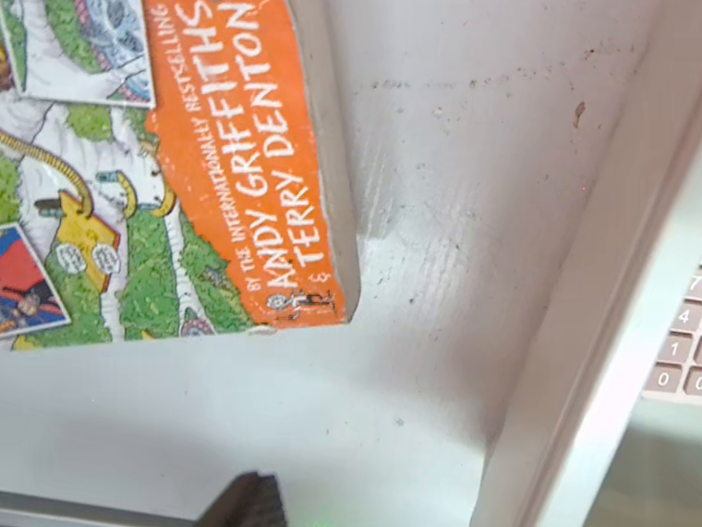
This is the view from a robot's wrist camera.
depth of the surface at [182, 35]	20.4 centimetres
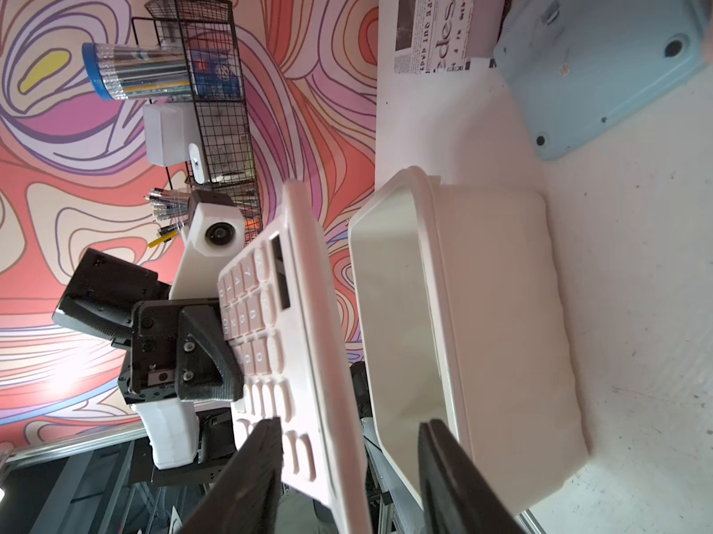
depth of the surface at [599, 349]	25.5 centimetres
